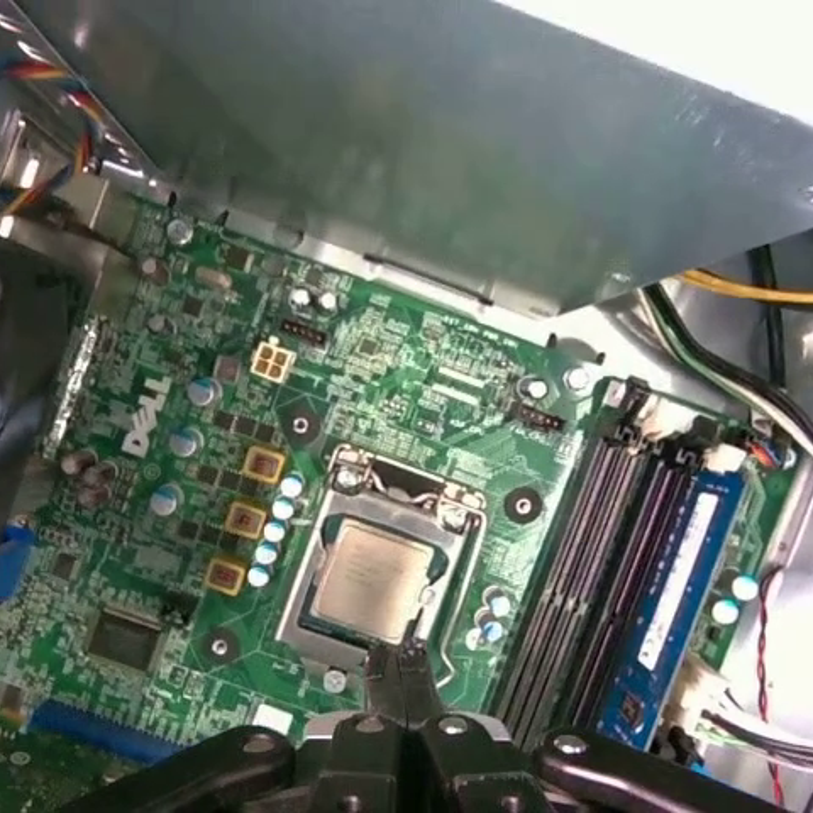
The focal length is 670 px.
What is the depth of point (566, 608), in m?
0.21
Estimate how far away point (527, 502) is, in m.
0.21
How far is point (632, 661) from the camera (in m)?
0.20
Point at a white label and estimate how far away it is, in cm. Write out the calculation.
Position in the image: (700, 524)
Edges: (645, 666), (710, 493)
Apparent size = sqrt((710 - 645)^2 + (666 - 493)^2) = 185 px
Physical size: about 5.4 cm
Distance from the camera = focal length * physical size / apparent size = 670 * 5.4 / 185 = 19.6 cm
